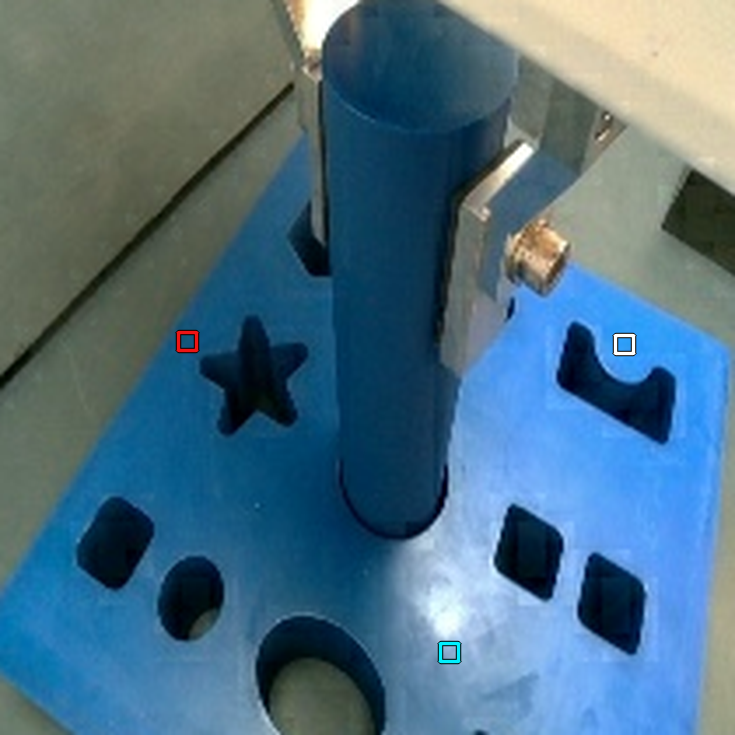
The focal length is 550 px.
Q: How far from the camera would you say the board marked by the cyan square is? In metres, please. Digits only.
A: 0.187
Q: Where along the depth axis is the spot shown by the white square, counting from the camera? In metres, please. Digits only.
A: 0.250
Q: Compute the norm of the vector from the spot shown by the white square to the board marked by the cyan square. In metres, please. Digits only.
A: 0.136
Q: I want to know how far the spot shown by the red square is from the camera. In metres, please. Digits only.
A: 0.236
